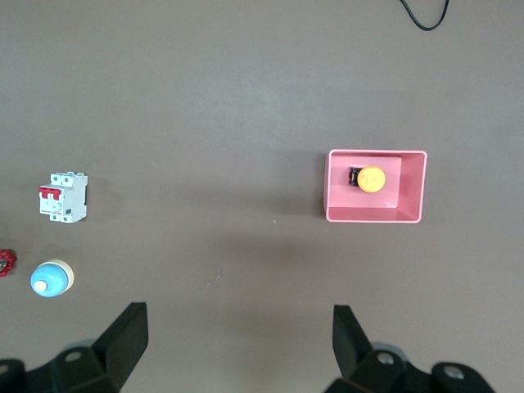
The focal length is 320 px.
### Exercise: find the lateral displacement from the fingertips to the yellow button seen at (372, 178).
17.0 centimetres right

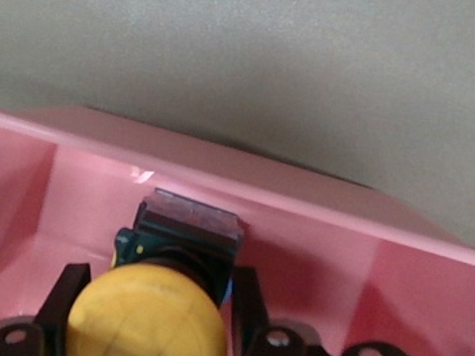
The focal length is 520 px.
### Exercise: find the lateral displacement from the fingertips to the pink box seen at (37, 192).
4.8 centimetres left

